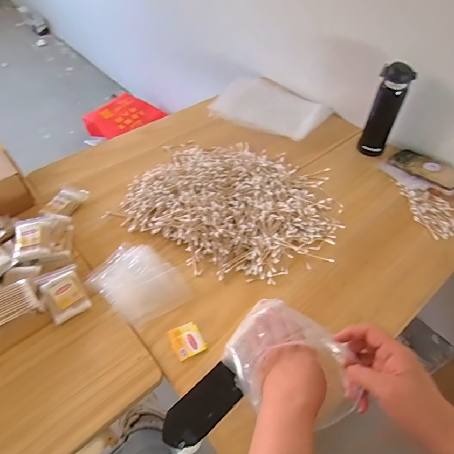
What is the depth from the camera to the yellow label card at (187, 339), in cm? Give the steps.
Edges: (178, 326), (193, 356)
Actual size across the view ≈ 5.5 cm
Size in pixels = √((193 − 178)² + (356 − 326)²) = 34 px
Focal length ≈ 340 px
Depth = focal length × actual size ÷ size in pixels = 340 × 5.5 ÷ 34 = 55.0 cm
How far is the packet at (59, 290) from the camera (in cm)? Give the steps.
Edges: (52, 271), (73, 317)
Actual size across the view ≈ 8.5 cm
Size in pixels = √((73 − 52)² + (317 − 271)²) = 51 px
Depth = focal length × actual size ÷ size in pixels = 340 × 8.5 ÷ 51 = 56.7 cm
